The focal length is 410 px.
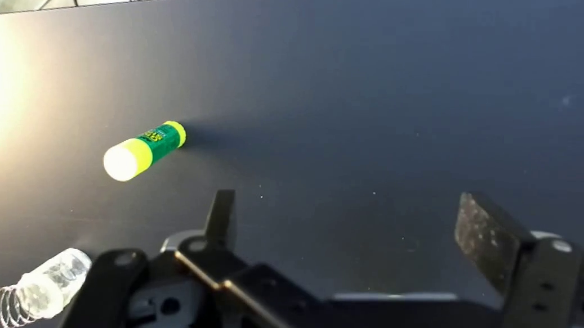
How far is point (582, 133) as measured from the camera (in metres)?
0.398

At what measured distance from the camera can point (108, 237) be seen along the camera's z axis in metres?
0.497

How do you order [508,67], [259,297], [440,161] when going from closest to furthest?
[259,297]
[508,67]
[440,161]

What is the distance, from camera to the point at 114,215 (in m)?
0.488

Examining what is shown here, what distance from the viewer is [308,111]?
0.424 meters

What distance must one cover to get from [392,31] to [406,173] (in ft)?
0.463

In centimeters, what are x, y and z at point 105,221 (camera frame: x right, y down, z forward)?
(-22.7, 7.0, 49.1)

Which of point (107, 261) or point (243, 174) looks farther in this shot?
point (243, 174)

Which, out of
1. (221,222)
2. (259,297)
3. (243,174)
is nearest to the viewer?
(259,297)

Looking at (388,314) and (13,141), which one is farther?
(13,141)

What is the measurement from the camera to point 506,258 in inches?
5.21

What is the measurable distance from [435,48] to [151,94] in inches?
11.49

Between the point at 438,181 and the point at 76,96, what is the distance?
0.401 m

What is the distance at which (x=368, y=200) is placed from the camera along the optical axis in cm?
44.3

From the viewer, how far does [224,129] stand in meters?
0.441

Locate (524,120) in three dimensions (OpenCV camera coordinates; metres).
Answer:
(0.219, -0.041, 0.402)

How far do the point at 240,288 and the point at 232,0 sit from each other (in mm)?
368

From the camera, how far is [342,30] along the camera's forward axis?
399 mm

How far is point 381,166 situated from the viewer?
1.414 ft

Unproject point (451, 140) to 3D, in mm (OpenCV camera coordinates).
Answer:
(157, -23, 415)

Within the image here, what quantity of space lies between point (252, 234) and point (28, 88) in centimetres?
30.3

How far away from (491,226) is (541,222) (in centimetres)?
34.3
